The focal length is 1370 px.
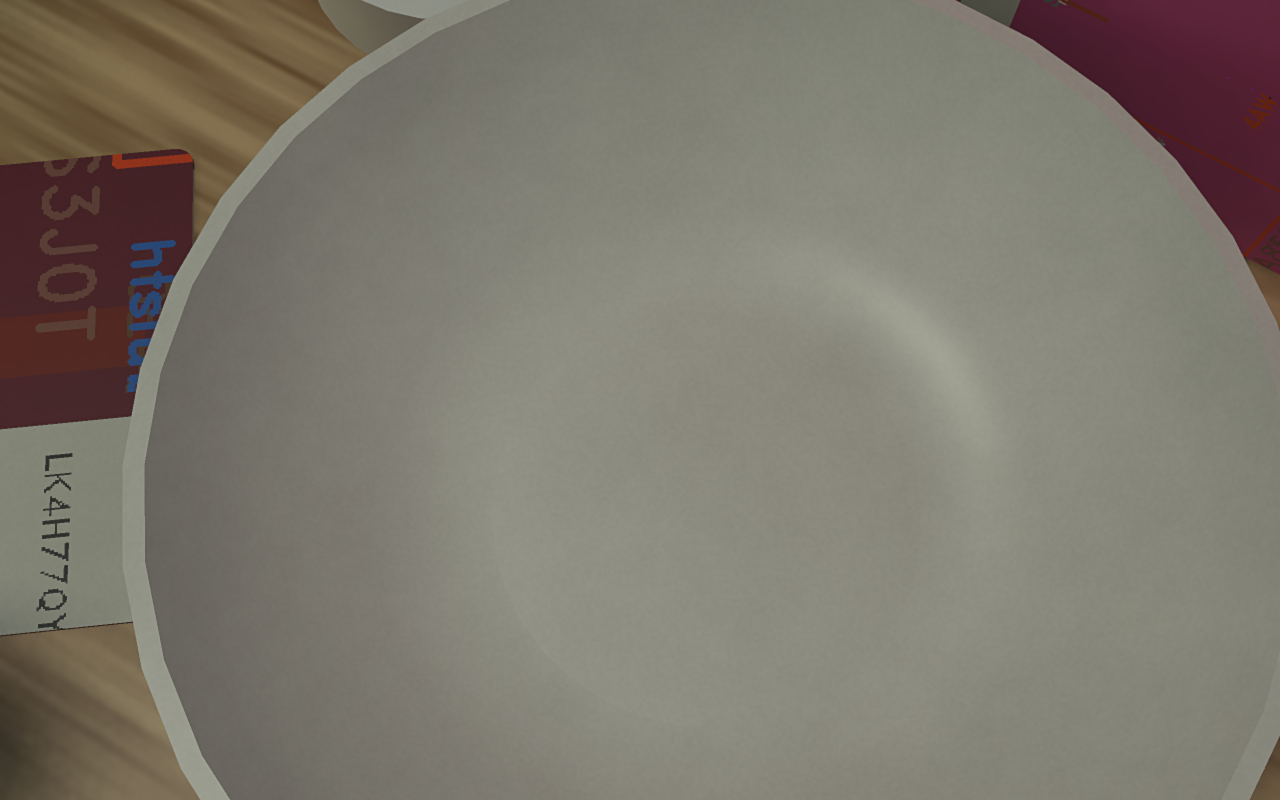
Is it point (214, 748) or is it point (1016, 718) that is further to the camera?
point (1016, 718)

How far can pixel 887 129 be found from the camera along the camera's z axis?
8.88 inches

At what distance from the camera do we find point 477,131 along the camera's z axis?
8.79 inches

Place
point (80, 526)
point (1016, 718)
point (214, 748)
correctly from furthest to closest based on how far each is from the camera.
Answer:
1. point (80, 526)
2. point (1016, 718)
3. point (214, 748)

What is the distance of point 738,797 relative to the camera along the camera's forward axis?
206 millimetres

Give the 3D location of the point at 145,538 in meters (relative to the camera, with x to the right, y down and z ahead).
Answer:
(-0.067, 0.019, 0.185)

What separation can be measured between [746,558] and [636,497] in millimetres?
20

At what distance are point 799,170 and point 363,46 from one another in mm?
86

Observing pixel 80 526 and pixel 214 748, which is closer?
pixel 214 748

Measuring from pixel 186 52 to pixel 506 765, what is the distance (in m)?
0.15

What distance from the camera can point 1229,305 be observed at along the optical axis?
0.20 m

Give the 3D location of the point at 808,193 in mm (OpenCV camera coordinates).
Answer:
(29, -35, 232)

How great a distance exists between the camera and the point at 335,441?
0.21 metres

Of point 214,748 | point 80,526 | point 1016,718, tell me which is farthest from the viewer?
point 80,526

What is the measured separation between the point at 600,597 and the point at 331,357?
0.06 m

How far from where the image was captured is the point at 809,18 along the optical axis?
219 millimetres

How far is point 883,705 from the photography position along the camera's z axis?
211 mm

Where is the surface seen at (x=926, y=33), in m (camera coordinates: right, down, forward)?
(0.045, -0.058, 0.215)

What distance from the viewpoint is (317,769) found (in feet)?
0.62

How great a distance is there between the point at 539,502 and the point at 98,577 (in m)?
0.07

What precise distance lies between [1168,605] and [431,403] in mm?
117

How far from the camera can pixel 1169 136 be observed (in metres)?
0.22
